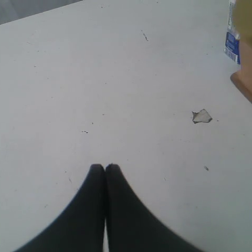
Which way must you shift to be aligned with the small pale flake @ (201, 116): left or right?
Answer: Right.
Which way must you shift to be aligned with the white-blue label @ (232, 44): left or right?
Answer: Right.
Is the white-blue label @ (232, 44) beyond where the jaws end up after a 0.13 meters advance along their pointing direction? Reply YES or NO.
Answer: YES
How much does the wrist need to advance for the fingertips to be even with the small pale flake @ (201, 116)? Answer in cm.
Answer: Around 17.3 centimeters forward.
